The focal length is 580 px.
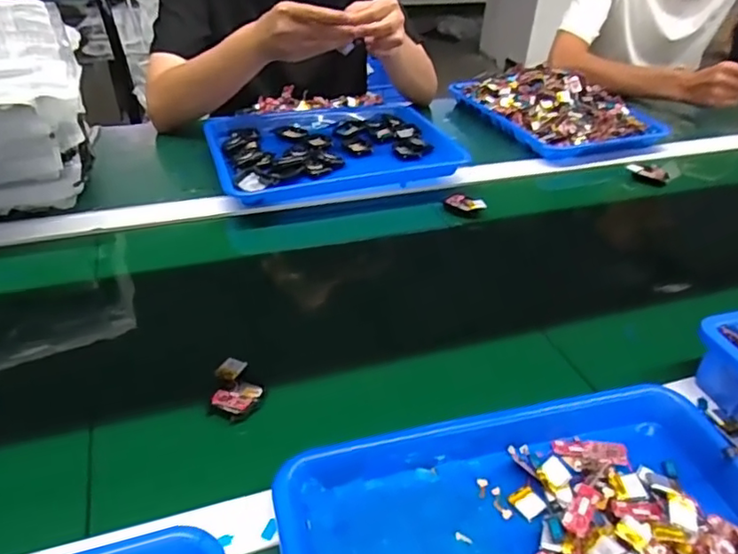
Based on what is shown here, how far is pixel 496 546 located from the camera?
0.38m

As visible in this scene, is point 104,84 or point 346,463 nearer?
point 346,463

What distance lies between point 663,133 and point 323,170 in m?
0.54

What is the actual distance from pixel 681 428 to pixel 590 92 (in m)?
0.69

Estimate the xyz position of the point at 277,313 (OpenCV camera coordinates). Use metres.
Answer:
(-0.187, 0.075, 1.193)

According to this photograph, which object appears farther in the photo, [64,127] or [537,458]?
[64,127]

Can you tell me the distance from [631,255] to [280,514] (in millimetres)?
1248

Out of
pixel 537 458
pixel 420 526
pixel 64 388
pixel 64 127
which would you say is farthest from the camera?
pixel 64 388

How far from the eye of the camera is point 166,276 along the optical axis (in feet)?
3.70

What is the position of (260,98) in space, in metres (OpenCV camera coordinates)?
(-0.178, -0.291, 0.956)

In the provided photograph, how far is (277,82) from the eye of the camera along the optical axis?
99.0cm

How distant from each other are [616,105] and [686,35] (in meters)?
0.43

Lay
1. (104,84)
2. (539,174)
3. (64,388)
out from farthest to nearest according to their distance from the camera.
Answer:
(104,84)
(64,388)
(539,174)

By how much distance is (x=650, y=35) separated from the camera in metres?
1.20

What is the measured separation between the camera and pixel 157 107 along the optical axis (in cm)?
83.8

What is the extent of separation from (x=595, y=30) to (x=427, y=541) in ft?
3.56

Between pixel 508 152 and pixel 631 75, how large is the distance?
37.2cm

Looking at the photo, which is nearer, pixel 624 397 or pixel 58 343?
pixel 624 397

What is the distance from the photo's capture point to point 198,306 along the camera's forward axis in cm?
115.7

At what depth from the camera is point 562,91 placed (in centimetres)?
97.3

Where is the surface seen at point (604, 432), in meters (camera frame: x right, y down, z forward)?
(0.190, 0.125, 0.471)

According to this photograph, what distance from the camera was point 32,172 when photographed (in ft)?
2.08

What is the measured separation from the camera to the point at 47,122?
604 millimetres
